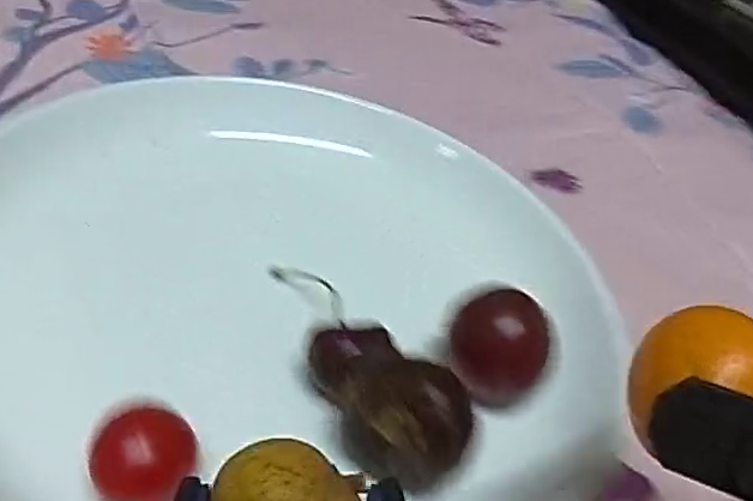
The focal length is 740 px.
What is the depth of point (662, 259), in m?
0.332
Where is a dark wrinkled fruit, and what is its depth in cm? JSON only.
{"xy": [399, 420], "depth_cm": 20.1}
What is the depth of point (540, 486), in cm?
22.1
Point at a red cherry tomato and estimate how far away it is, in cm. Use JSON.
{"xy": [144, 456], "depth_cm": 18.8}
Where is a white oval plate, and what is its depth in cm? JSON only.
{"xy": [106, 228], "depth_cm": 28.5}
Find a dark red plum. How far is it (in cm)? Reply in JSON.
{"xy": [498, 342], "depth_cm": 23.3}
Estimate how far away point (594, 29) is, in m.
0.511
